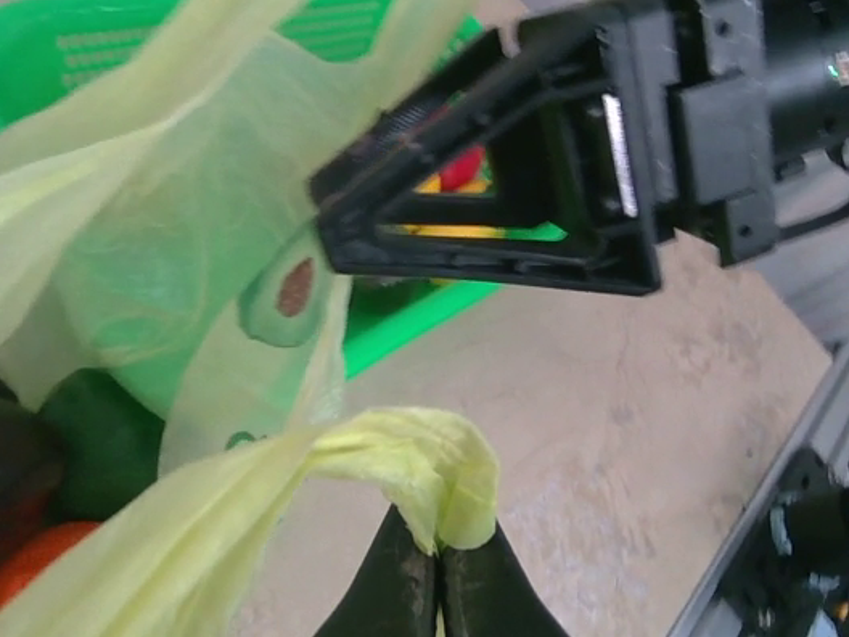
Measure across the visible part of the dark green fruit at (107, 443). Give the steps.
True size ≈ 3.9 cm
Edge pixels: (65, 449), (162, 436)
Apparent size = √((162 - 65)² + (449 - 436)²) = 98 px
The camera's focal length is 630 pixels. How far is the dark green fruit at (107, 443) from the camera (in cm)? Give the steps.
Distance = focal length · true size / apparent size = 630 · 3.9 / 98 = 25.1 cm
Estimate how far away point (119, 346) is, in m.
0.26
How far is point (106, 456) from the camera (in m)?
0.26
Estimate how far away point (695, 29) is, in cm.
12.9
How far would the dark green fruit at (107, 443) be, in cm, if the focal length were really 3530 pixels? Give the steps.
Distance = focal length · true size / apparent size = 3530 · 3.9 / 98 = 140.5 cm
